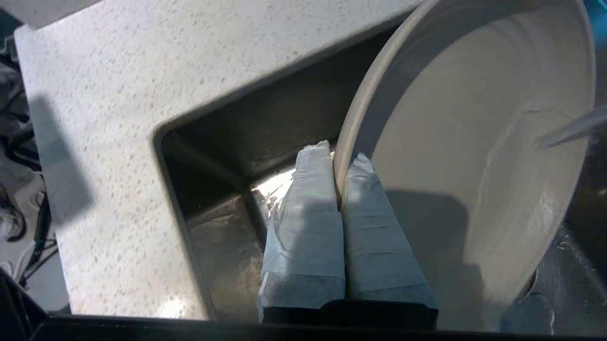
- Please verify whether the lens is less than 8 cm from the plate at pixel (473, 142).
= Nope.
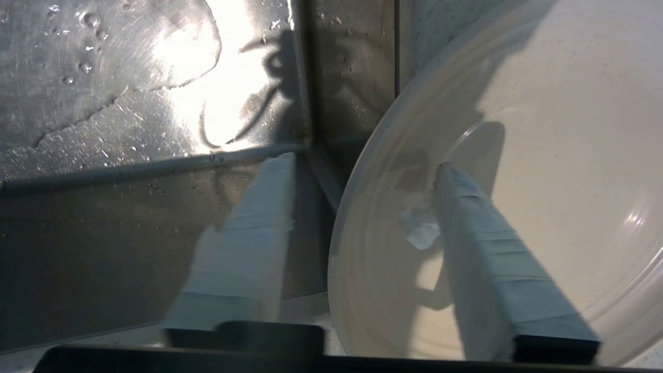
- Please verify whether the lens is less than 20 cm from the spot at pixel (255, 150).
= Nope.
